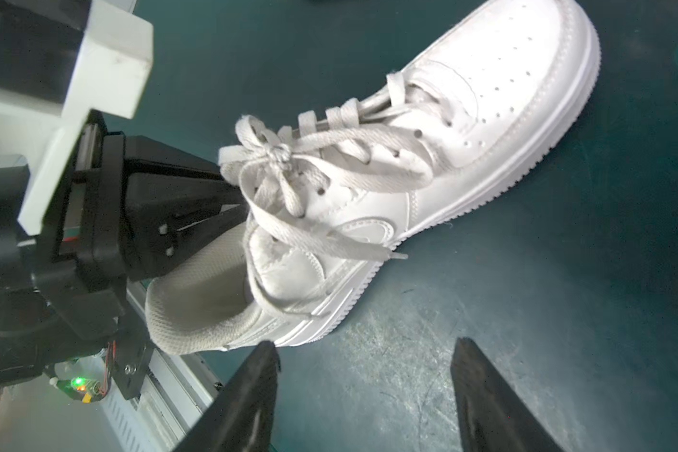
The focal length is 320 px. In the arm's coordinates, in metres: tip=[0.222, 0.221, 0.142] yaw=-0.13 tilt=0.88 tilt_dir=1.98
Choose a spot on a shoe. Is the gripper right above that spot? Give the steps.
Shoe: at (436, 154)
Going straight down, the gripper lands at: (465, 314)
Offset right in the picture ≈ 0.008 m (measured parallel to the ground, though from here the point appears left of the landing spot)
Offset up in the picture ≈ 0.078 m
Picture right, in the arm's axes = (cos(yaw), sin(yaw)) = (cos(-0.13), sin(-0.13)) = (0.992, -0.130)
Picture up, in the arm's axes = (-sin(yaw), cos(yaw)) = (0.130, 0.992)
Move = offset right × picture right + offset up × picture up = 0.008 × (0.992, -0.130) + 0.078 × (0.130, 0.992) = (0.018, 0.076) m
Goal = tip + move = (0.222, 0.221) + (0.018, 0.076) = (0.240, 0.297) m
Length of the move = √(0.018² + 0.076²) = 0.078 m
Lined up (within 0.02 m)? 0.078 ≥ 0.02, so no
